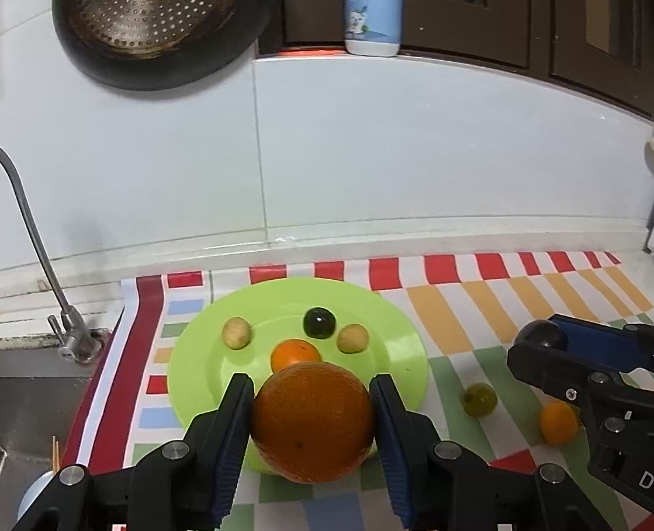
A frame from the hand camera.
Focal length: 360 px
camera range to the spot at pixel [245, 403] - 9.8 cm
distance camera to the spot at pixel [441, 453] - 7.2 cm
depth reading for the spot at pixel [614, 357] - 12.1 cm
